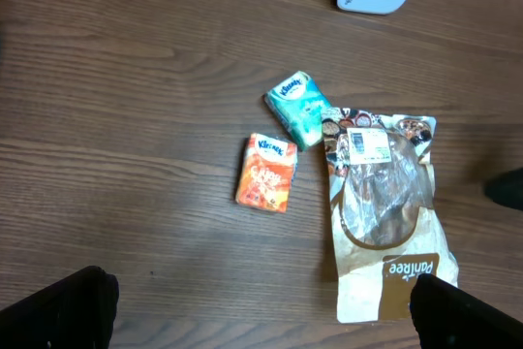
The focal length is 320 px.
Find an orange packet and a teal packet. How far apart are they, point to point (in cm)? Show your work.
Orange packet: pixel (270, 160), depth ~ 32.0 cm
Teal packet: pixel (295, 101), depth ~ 33.8 cm
Gap in the image plane ~ 7.0 cm
Depth gap = 33.8 - 32.0 = 1.8 cm
Total distance = sqrt(gap in the image plane**2 + depth gap**2) = sqrt(7.0**2 + 1.8**2) = 7.2 cm
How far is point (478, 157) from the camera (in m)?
0.419
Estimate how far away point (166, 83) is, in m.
0.337
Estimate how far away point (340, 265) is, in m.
0.317
